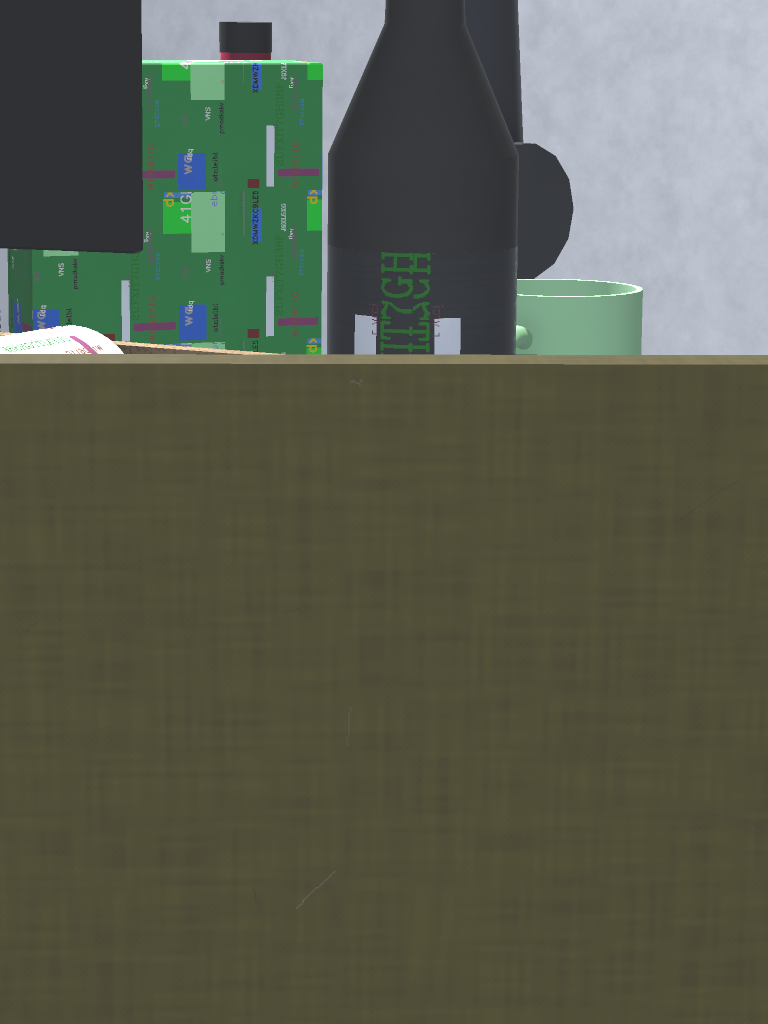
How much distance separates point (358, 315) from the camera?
3.612 ft

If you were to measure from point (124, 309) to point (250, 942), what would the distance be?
742mm

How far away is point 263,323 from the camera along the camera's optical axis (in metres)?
1.517

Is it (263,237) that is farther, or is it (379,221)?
(263,237)

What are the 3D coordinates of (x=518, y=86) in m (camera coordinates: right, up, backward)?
(0.074, 0.234, -1.544)

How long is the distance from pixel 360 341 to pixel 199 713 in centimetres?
35.1

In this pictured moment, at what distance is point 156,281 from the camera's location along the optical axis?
1.492 metres

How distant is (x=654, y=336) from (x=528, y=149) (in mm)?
3582

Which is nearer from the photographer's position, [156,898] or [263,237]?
[156,898]

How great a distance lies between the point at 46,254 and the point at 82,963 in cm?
73.5

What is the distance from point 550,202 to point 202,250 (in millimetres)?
198

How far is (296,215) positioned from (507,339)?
42.0 cm

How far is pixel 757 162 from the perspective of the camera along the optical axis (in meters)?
4.895

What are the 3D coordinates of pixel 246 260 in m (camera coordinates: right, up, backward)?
(-0.074, 0.135, -1.507)

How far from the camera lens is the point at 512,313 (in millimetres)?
1117

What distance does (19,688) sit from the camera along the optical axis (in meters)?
0.772

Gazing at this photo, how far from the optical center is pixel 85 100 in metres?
1.101

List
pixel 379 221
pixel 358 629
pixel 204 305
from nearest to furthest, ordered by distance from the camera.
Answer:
pixel 358 629, pixel 379 221, pixel 204 305

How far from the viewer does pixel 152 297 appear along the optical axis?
1492mm

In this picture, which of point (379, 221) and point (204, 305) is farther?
point (204, 305)

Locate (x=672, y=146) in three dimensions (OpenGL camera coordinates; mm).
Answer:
(514, 652, -5008)

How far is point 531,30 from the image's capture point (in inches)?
203.94

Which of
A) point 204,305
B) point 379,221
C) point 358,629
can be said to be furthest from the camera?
point 204,305
